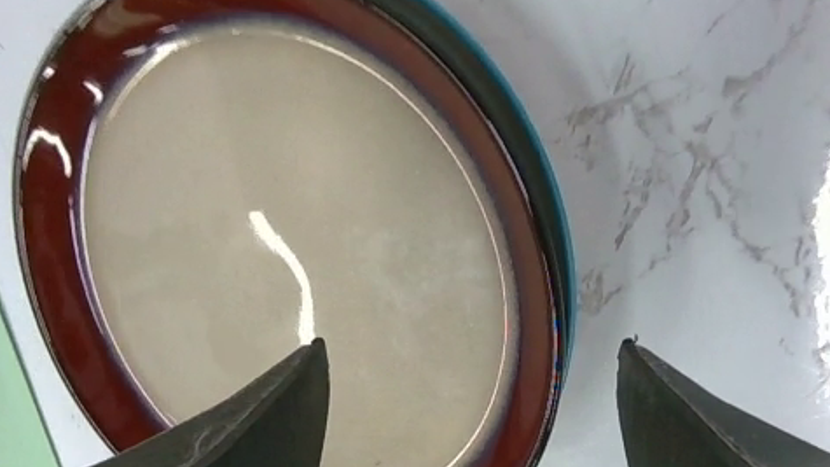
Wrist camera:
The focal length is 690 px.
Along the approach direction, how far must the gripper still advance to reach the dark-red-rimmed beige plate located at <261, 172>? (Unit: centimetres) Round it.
8

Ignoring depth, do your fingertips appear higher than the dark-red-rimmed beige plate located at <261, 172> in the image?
no

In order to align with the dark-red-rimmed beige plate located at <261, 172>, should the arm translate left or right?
left

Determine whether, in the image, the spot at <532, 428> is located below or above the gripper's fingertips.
below

